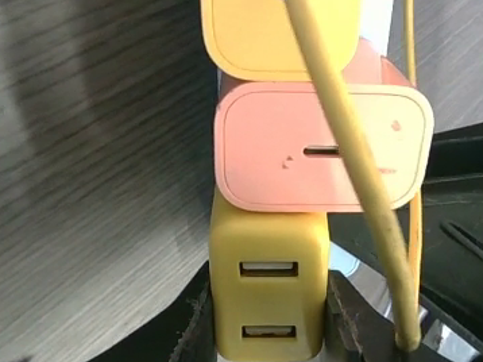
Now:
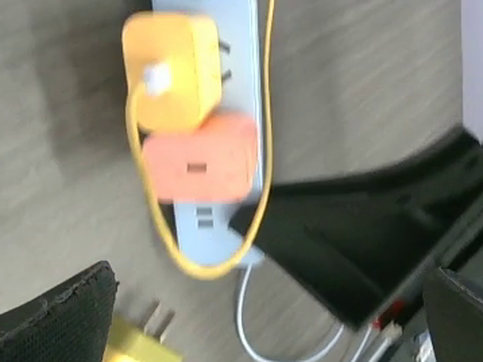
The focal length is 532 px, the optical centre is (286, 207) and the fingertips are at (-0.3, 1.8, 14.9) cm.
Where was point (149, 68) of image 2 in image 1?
out of view
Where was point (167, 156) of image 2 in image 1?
[276, 123]
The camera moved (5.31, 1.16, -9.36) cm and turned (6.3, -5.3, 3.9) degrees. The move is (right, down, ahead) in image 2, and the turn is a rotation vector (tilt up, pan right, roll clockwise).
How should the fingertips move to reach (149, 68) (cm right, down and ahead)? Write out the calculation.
In image 1: out of view, so can't triangulate
Depth by eye ≈ 18.7 cm
Right of the camera = (x - centre x) × depth / focal length = (149 - 286) × 18.7 / 532 = -4.8 cm
Down from the camera = (y - centre y) × depth / focal length = (68 - 207) × 18.7 / 532 = -4.9 cm
Offset = (right, down, depth) - fingertips = (-4.8, -4.9, 18.7) - (-0.3, 1.8, 14.9) = (-4.5, -6.7, 3.8) cm
If I closed now, would that point be between the fingertips? no
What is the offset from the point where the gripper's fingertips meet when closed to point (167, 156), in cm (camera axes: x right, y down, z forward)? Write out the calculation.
In image 1: (276, 123)
Lens distortion: small
With the camera's turn undone = (276, 123) rotated by (-6.3, 5.3, -3.9) degrees = (321, 181)
Disparity in x = 321 - 167 = 154 px
Pixels from centre = 321 - 286 = 35 px
Depth = (focal length × move right - pixels from centre × move ahead) / disparity = (532 × 5.31 - 35 × (-9.36)) / 154 = (2824.92 - (-327.6)) / 154 = 3152.52 / 154 = 20.5 cm
Right of the camera = (x - centre x) × depth / focal length = (167 - 286) × 20.5 / 532 = -4.6 cm
Down from the camera = (y - centre y) × depth / focal length = (156 - 207) × 20.5 / 532 = -2.0 cm
Offset = (right, down, depth) - fingertips = (-4.6, -2.0, 20.5) - (-0.3, 1.8, 14.9) = (-4.3, -3.8, 5.6) cm
If I closed now, would that point be between the fingertips? no
